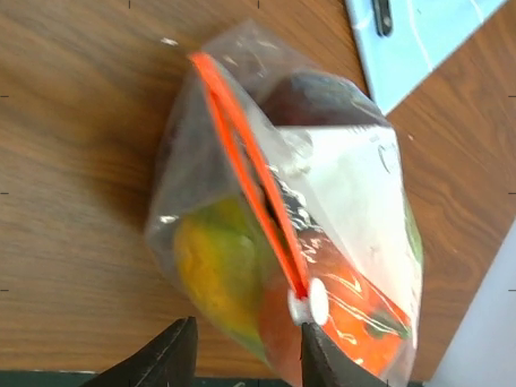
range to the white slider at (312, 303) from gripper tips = 31 millimeters
